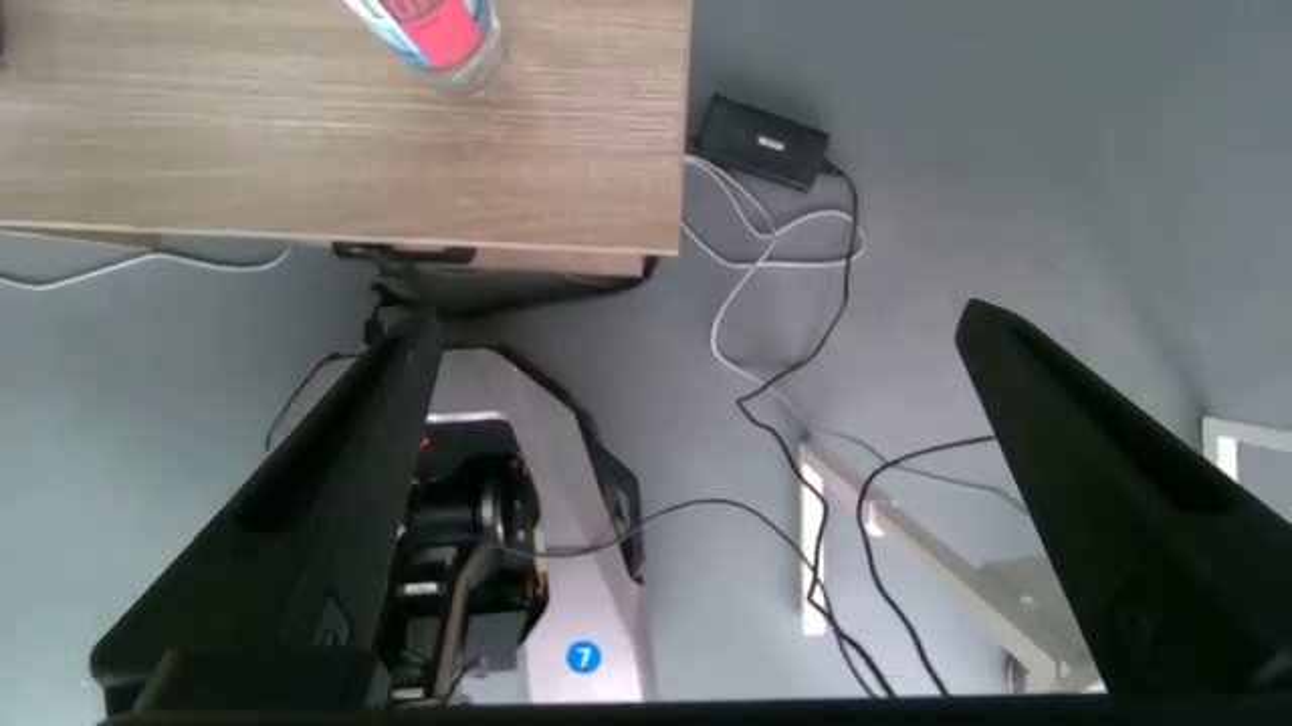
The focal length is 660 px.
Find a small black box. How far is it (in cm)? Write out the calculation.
Position in the image: (756, 142)
Opposite edges: (702, 123), (822, 165)
Apparent size = √((822 - 702)² + (165 - 123)²) = 127 px
Actual size ≈ 21.2 cm
Distance = focal length · actual size / apparent size = 660 · 21.2 / 127 = 110.2 cm
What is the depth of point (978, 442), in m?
1.179
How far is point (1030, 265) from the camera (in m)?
1.167
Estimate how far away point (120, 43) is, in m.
0.382
